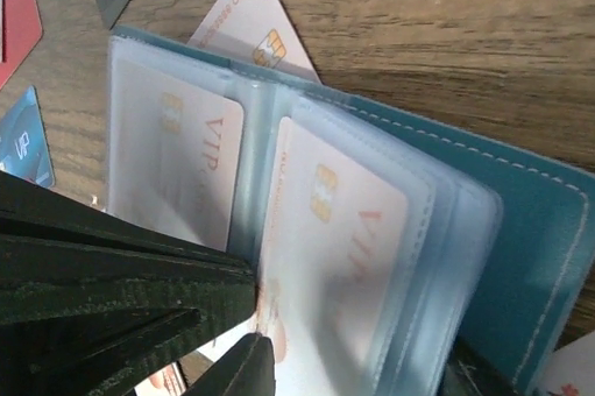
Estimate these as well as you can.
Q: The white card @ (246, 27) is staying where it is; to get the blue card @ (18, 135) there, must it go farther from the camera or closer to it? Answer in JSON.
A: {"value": "closer"}
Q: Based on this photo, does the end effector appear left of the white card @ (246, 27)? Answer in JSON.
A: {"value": false}
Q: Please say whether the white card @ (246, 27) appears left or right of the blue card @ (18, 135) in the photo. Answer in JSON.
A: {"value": "right"}
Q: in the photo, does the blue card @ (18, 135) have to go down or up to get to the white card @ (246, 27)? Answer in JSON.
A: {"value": "up"}
